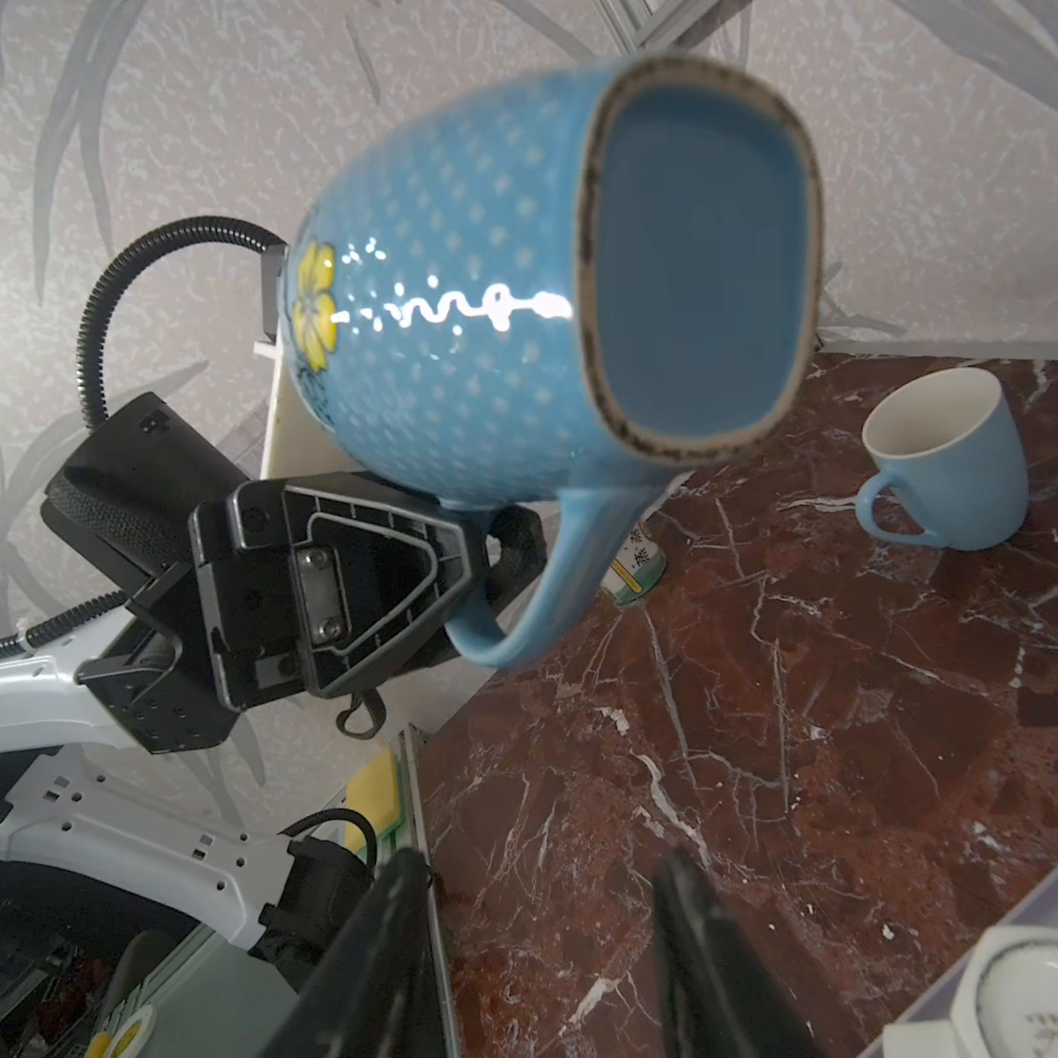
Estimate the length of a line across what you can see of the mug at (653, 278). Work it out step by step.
Physical size ≈ 9.7 cm
Edges: (357, 460), (817, 179)
Size in the image = √((817 - 357)² + (460 - 179)²) = 539 px
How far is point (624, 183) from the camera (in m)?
0.077
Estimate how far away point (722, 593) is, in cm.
58.4
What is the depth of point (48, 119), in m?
0.551
